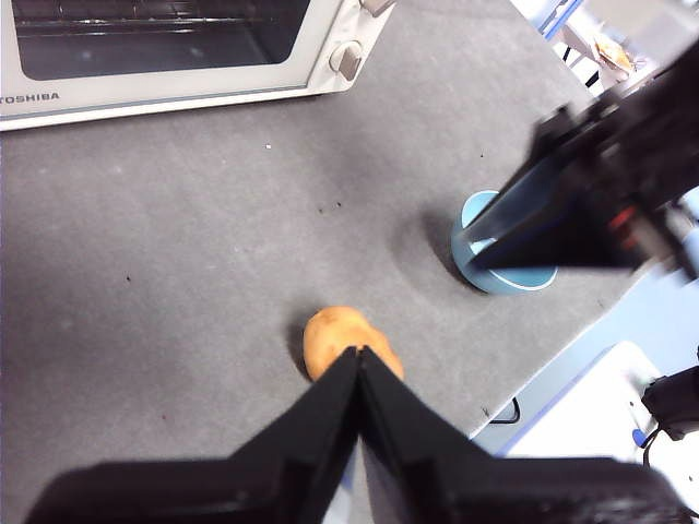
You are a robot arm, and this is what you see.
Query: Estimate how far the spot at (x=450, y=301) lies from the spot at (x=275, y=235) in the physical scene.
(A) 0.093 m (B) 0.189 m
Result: B
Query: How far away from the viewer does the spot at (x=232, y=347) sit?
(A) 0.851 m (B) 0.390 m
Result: B
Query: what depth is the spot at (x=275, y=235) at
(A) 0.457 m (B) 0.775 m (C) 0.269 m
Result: A
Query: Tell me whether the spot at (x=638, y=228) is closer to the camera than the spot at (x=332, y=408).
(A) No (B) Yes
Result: A
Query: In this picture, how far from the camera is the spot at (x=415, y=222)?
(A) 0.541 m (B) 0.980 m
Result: A
